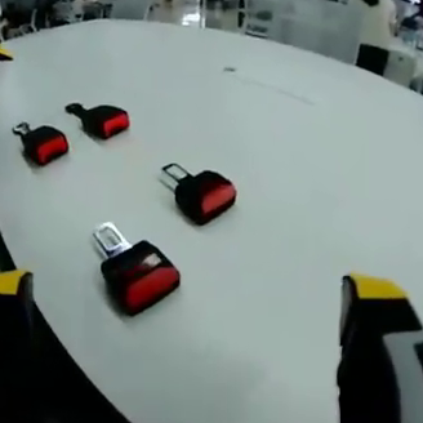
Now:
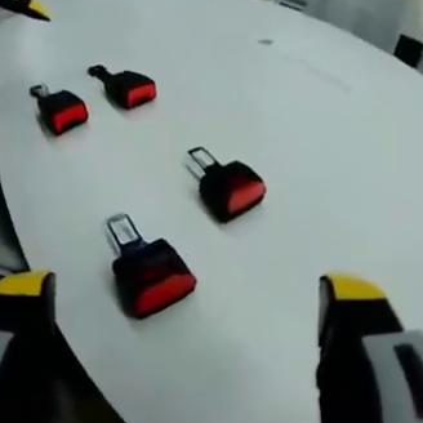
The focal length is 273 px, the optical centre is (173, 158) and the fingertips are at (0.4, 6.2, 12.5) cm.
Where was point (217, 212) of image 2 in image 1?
[192, 216]
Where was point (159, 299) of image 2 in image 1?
[147, 294]
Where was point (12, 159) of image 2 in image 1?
[0, 189]
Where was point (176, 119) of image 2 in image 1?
[150, 143]
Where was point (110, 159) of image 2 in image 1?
[91, 181]
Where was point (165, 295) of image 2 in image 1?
[152, 290]
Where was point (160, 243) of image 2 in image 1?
[143, 244]
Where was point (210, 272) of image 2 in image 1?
[192, 269]
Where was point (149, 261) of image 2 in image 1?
[133, 260]
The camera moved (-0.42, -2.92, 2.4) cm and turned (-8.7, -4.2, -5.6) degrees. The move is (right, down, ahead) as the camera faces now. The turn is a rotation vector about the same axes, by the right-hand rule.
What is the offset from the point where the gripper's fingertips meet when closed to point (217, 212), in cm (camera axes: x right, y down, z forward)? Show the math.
In image 1: (192, 216)
Lens distortion: small
Corrected for the turn = (192, 216) rotated by (8.7, 4.2, 5.6) degrees = (208, 177)
Parallax in y = 177 - 212 = -35 px
Pixels from centre = 177 - 158 = 19 px
Depth = (focal length * move down - pixels from centre * move ahead) / parallax = (273 * (-2.92) - 19 * 2.4) / (-35) = (-797.16 - 45.6) / (-35) = -842.76 / (-35) = 24.1 cm
Right of the camera = (x - centre x) * depth / focal length = (217 - 173) * 24.1 / 273 = 3.9 cm
Down from the camera = (y - centre y) * depth / focal length = (212 - 158) * 24.1 / 273 = 4.8 cm
Offset = (right, down, depth) - fingertips = (3.9, 4.8, 24.1) - (0.4, 6.2, 12.5) = (3.5, -1.4, 11.6) cm
Would closing now pinch that exact spot? no
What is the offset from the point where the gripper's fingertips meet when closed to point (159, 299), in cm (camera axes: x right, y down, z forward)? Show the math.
In image 1: (147, 294)
Lens distortion: large, but it mostly cancels out here
Corrected for the turn = (147, 294) rotated by (8.7, 4.2, 5.6) degrees = (158, 243)
Parallax in y = 243 - 299 = -56 px
Pixels from centre = 243 - 158 = 85 px
Depth = (focal length * move down - pixels from centre * move ahead) / parallax = (273 * (-2.92) - 85 * 2.4) / (-56) = (-797.16 - 204) / (-56) = -1001.16 / (-56) = 17.9 cm
Right of the camera: about -1.0 cm
Down from the camera: about 10.2 cm
Offset = (right, down, depth) - fingertips = (-1.0, 10.2, 17.9) - (0.4, 6.2, 12.5) = (-1.4, 4.0, 5.4) cm
Would closing now pinch that exact spot? no
